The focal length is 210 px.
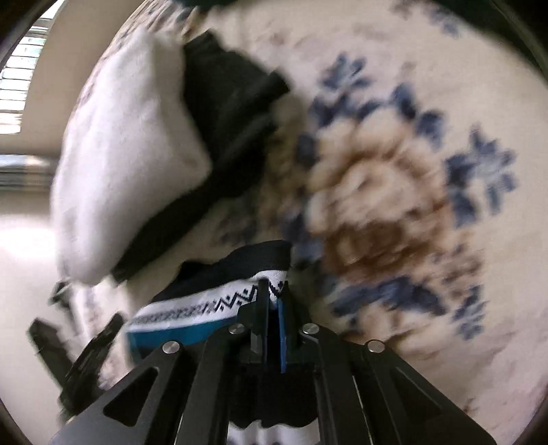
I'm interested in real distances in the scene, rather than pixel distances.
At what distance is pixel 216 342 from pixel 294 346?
2.7cm

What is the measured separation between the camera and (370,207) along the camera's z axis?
0.130m

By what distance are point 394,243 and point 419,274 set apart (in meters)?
0.028

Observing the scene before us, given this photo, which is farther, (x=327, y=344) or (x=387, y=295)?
(x=387, y=295)

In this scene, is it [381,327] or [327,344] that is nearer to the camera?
[327,344]

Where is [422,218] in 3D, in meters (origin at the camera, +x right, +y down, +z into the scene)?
(0.099, -0.008, 0.114)

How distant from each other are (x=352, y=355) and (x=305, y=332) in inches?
0.80

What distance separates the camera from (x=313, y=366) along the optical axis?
0.188 feet

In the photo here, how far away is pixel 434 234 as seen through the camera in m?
0.109

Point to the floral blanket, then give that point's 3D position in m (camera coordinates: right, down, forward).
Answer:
(394, 192), at (0.082, -0.026, 0.123)

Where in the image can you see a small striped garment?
(206,305)

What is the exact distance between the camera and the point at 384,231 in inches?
4.91

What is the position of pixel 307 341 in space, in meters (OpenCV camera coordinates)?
(0.013, 0.041, 0.069)

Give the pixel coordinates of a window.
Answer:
(17,89)

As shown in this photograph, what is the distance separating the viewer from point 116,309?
0.270 m

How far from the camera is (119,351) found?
22.9 centimetres

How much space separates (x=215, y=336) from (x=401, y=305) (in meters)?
0.118

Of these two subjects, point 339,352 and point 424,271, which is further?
point 424,271

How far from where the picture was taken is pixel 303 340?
7.0 centimetres

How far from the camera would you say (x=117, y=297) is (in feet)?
0.879
